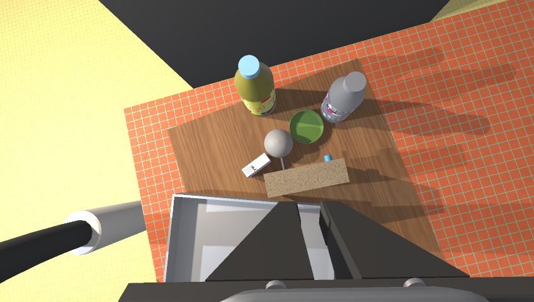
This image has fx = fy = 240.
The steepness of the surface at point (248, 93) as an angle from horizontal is 61°.
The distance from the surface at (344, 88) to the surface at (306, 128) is 15 centimeters.
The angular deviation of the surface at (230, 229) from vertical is 90°.
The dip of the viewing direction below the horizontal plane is 83°.
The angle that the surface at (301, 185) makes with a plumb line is 90°.
